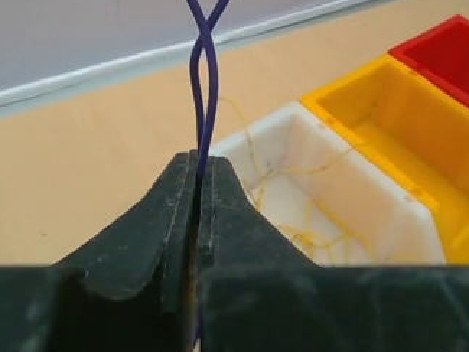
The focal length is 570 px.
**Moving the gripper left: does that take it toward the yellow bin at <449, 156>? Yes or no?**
no

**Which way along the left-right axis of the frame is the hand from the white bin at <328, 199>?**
left

